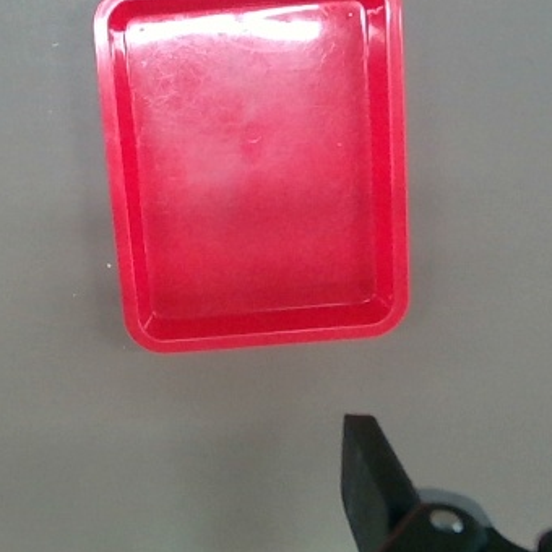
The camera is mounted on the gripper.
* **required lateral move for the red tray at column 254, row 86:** right
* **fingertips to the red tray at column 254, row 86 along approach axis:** 425 mm
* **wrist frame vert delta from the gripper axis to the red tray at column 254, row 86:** up 113 mm
